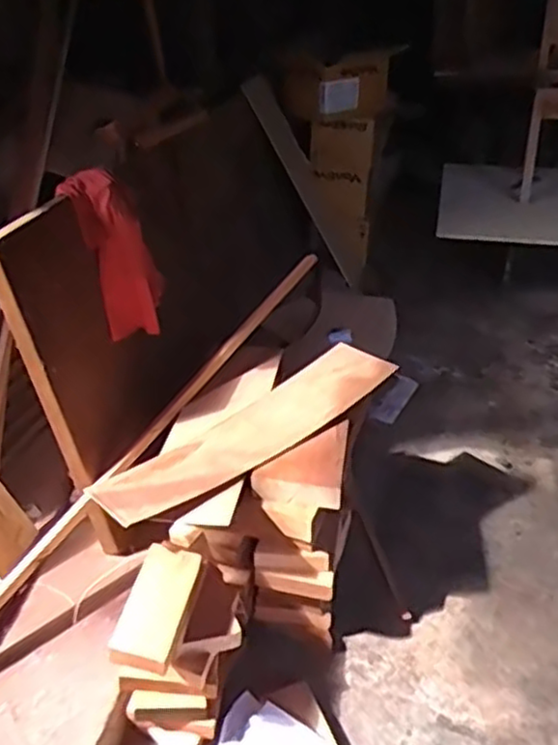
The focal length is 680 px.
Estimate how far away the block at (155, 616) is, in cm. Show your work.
Endpoints: (183, 550), (134, 667)
Physical size ≈ 22.3 cm
Apparent size = √((183 − 134)² + (667 − 550)²) = 127 px
Distance from the camera = focal length × physical size ÷ apparent size = 680 × 22.3 ÷ 127 = 119.4 cm
